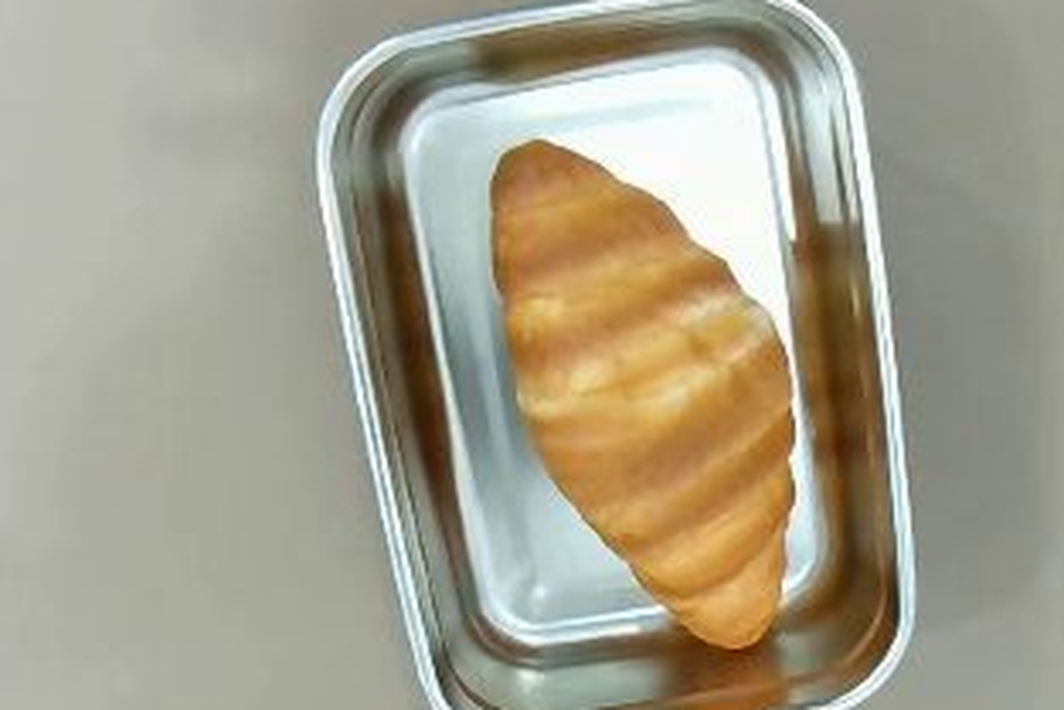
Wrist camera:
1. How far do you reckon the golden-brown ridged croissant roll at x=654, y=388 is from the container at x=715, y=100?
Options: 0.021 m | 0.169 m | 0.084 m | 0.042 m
0.084 m
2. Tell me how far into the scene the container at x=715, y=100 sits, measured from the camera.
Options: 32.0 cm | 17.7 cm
32.0 cm
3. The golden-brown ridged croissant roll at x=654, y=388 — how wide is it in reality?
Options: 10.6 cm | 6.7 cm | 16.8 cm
6.7 cm
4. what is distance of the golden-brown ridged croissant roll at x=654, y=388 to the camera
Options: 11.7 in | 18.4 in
11.7 in
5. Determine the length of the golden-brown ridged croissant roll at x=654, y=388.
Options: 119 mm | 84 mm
119 mm
